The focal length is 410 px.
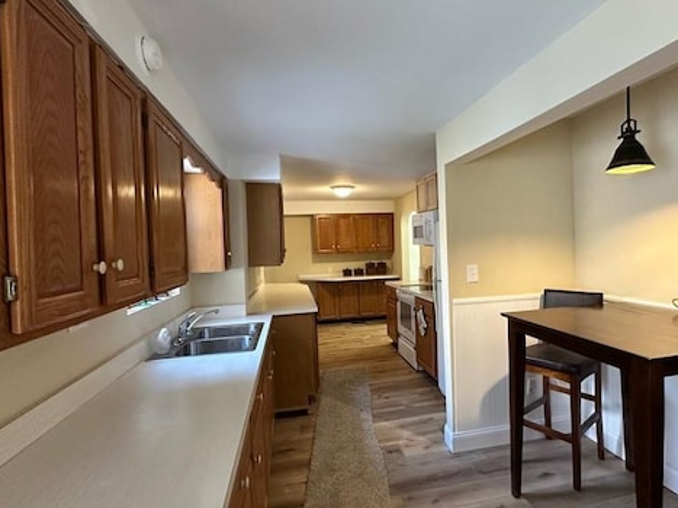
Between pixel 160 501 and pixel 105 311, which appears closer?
pixel 160 501

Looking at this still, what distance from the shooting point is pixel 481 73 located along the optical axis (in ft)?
6.35

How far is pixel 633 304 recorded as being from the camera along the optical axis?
2345 millimetres

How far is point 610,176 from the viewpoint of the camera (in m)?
2.52

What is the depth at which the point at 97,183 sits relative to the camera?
1.16 metres

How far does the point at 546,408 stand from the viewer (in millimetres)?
2630

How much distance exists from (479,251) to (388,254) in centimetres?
519

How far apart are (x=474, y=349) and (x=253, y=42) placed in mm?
2332

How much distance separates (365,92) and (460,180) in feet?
3.34

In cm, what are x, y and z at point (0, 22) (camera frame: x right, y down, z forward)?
(-62, -43, 82)

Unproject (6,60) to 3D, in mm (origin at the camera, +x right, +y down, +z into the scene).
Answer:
(-607, -358, 818)

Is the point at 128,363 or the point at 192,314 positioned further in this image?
the point at 192,314

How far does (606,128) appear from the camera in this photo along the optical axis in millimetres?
2534

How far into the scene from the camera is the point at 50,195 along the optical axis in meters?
0.93

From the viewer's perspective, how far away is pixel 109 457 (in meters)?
1.17

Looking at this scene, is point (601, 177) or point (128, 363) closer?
point (128, 363)

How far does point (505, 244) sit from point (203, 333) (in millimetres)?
2232

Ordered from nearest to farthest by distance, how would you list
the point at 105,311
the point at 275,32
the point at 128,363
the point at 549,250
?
the point at 105,311 → the point at 275,32 → the point at 128,363 → the point at 549,250

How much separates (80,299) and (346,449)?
233 cm

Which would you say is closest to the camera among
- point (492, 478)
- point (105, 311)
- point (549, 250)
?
point (105, 311)

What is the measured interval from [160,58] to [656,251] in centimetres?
270

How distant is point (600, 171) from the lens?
2608mm

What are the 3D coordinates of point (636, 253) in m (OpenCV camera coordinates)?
(1.85, -0.01, 2.35)
